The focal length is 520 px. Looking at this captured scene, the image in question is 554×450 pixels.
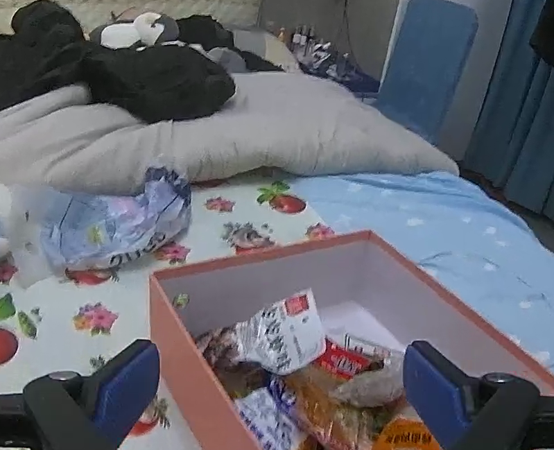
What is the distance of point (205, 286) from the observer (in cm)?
59.2

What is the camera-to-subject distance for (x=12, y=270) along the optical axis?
669 millimetres

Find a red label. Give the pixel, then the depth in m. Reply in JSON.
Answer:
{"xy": [297, 305], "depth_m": 0.572}

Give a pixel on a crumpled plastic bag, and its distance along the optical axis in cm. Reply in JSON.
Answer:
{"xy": [117, 220], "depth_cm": 77.7}

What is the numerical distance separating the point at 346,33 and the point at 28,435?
245.5 cm

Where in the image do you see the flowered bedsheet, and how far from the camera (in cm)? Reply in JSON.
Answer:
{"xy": [62, 306], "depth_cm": 63.0}

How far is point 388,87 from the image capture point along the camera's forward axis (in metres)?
2.136

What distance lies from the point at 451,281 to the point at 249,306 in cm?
36.4

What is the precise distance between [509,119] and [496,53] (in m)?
0.350

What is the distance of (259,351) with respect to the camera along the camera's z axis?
1.780 feet

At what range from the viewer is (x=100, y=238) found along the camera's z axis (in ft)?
2.422

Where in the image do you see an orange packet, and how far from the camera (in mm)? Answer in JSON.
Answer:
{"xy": [404, 446], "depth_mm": 477}

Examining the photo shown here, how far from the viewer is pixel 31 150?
31.42 inches

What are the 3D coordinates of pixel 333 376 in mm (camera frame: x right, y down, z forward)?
(63, 169, 563)

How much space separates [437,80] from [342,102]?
819mm

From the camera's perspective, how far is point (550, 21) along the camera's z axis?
4.478 ft

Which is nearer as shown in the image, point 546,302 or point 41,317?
point 41,317

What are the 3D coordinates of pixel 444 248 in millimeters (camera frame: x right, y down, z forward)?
(303, 42, 913)

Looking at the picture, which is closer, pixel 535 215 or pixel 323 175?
pixel 323 175

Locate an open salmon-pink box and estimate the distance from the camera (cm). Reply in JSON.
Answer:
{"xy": [207, 383], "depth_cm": 43.5}

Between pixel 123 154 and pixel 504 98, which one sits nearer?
pixel 123 154

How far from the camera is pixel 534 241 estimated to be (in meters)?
1.023
